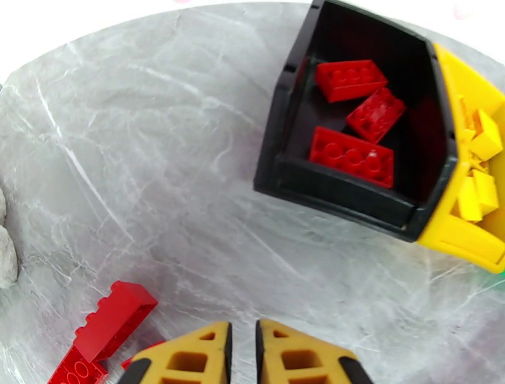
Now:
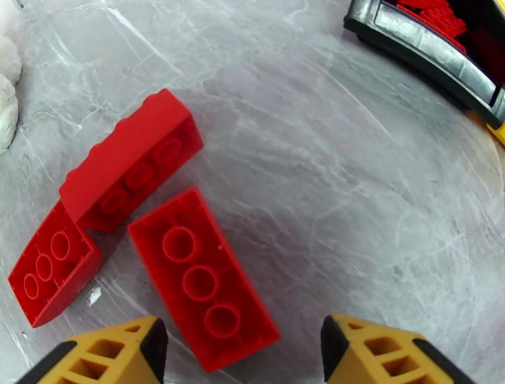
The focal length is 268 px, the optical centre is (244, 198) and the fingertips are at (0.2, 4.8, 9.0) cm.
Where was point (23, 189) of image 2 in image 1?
[38, 318]
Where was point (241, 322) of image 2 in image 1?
out of view
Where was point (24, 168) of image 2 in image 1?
[35, 302]
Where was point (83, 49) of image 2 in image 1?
[54, 198]
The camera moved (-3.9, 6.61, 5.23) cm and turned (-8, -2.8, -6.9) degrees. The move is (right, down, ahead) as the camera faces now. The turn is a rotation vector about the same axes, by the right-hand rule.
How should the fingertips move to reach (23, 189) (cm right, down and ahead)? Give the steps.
In image 1: (38, 318)
Lens distortion: too large to triangulate
Estimated depth ≈ 12.5 cm
Right of the camera ≈ -14.4 cm
Down from the camera ≈ -0.6 cm
From the fingertips = (right, down, depth) − fingertips = (-14.4, -0.6, 12.5) − (0.2, 4.8, 9.0) = (-14.6, -5.4, 3.5) cm
Between the fingers? no
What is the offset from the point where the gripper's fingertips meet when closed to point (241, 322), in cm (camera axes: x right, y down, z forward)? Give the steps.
In image 1: out of view, so can't triangulate
Estimated depth ≈ 8.5 cm
Right of the camera ≈ -0.1 cm
Down from the camera ≈ 4.3 cm
From the fingertips = (right, down, depth) − fingertips = (-0.1, 4.3, 8.5) − (0.2, 4.8, 9.0) = (-0.3, -0.5, -0.5) cm
Between the fingers? yes
